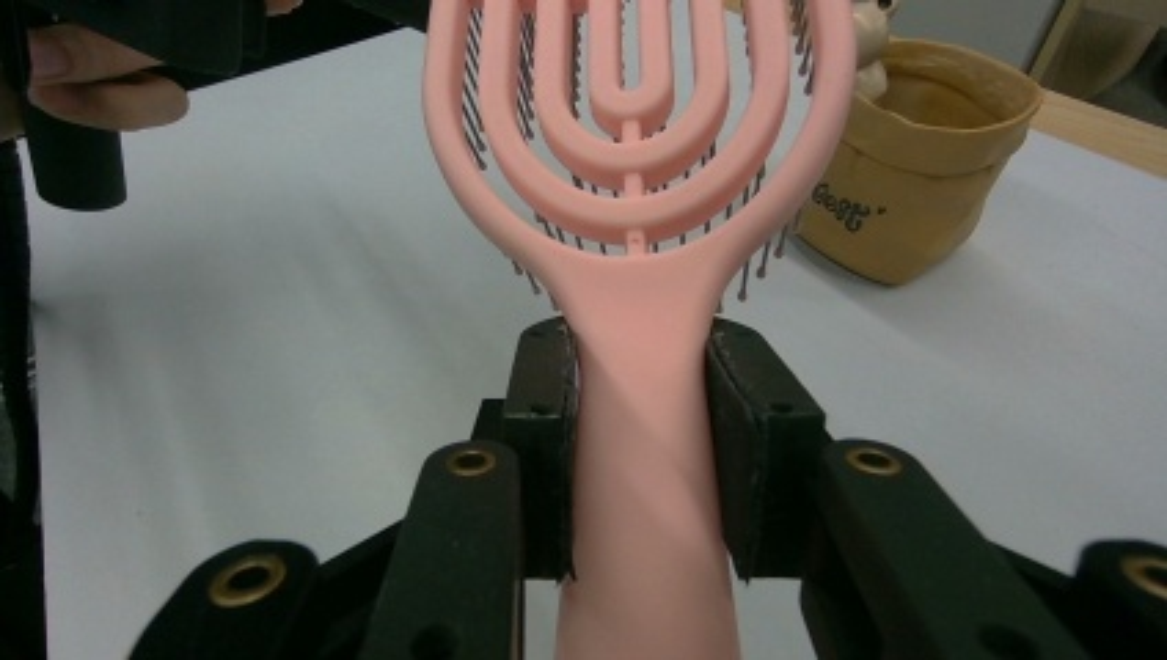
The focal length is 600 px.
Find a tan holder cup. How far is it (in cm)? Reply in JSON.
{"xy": [934, 136], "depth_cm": 21.3}
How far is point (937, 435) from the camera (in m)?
0.21
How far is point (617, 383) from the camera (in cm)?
8.0
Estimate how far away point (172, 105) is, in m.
0.19
